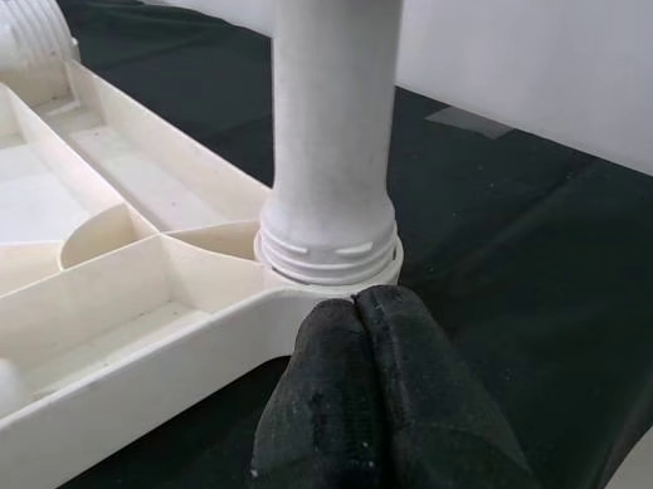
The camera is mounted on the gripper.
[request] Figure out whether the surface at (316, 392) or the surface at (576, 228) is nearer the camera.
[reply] the surface at (316, 392)
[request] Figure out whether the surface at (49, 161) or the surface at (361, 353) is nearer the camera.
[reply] the surface at (361, 353)
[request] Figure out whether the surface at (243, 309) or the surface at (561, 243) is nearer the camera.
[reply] the surface at (243, 309)
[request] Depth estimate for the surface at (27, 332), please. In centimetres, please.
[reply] roughly 17.7 cm
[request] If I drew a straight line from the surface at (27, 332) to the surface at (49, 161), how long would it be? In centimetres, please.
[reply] roughly 16.0 cm
